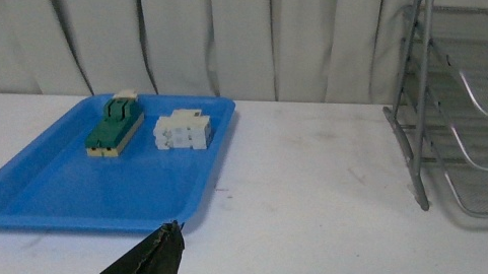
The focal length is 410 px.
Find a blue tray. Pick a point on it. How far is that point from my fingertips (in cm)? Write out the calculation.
Where the fingertips would meet: pixel (338, 227), depth ~ 10.2 cm
Blue tray: pixel (71, 187), depth ~ 54.6 cm
Forward = object depth - fingertip depth = 54.6 - 10.2 = 44.4 cm
Right of the fingertips ~ -32.3 cm
Down from the fingertips ~ 4.0 cm
Total distance = sqrt(forward**2 + right**2 + down**2) = sqrt(44.4**2 + (-32.3)**2 + 4.0**2) = 55.1 cm
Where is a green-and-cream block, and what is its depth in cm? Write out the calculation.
Pixel: (114, 124)
Opposite edges: (101, 119), (132, 137)
Size in the image = sqrt((132 - 101)**2 + (137 - 119)**2) = 36 px
True size ~ 5.4 cm
Depth = focal length * true size / size in the image = 410 * 5.4 / 36 = 61.5 cm
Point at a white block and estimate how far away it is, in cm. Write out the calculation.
Pixel: (184, 131)
Opposite edges: (154, 129), (210, 129)
Size in the image = 210 - 154 = 56 px
True size ~ 8.3 cm
Depth = focal length * true size / size in the image = 410 * 8.3 / 56 = 60.8 cm
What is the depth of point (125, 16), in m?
0.680
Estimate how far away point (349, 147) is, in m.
0.643
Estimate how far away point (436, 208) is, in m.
0.519
